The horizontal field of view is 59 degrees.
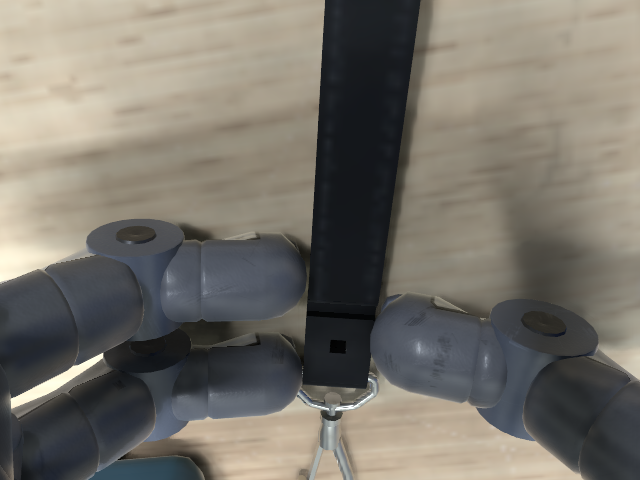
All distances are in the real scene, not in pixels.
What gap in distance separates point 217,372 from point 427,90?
0.206ft

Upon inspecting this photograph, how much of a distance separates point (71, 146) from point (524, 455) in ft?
0.391

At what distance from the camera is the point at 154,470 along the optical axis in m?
0.130

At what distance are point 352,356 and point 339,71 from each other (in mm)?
57

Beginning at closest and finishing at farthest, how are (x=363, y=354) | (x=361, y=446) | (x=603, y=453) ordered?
(x=603, y=453), (x=363, y=354), (x=361, y=446)

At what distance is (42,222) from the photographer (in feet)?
0.360

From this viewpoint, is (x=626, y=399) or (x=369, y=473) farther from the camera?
(x=369, y=473)

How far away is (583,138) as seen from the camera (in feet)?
0.319

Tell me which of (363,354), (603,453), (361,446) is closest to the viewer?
(603,453)

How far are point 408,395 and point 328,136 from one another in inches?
2.54

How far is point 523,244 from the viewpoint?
0.108 metres

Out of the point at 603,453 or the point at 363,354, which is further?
the point at 363,354

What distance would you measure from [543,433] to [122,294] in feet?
0.231

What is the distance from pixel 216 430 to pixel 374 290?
5.7 cm

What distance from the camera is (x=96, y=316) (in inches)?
3.33

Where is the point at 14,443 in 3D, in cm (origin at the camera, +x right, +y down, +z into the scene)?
(-4.4, 3.0, 8.3)

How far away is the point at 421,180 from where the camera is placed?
0.336ft

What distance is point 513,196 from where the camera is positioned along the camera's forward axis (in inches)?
4.05

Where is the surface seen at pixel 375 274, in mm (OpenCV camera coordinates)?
(10, 6, 105)

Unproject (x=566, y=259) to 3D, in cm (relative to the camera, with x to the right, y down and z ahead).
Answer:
(4.7, 0.4, 10.9)

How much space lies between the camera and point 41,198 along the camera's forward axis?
10.7 centimetres

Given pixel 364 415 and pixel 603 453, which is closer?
pixel 603 453

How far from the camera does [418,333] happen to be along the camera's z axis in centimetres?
10.0
